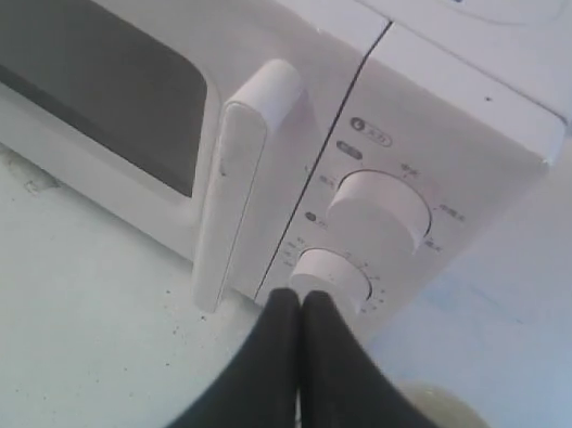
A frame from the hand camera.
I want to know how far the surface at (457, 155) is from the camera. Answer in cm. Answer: 20.4 centimetres
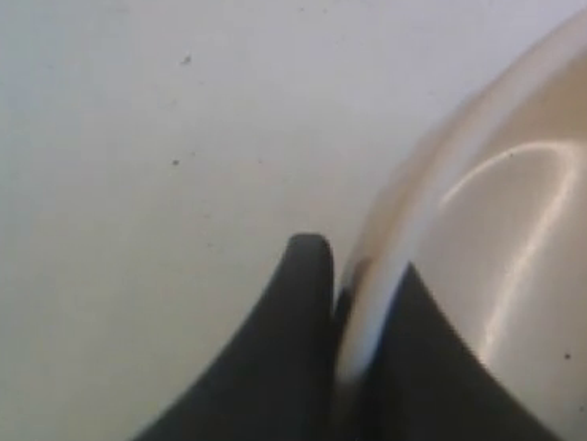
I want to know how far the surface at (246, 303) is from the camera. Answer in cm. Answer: 17.3 centimetres
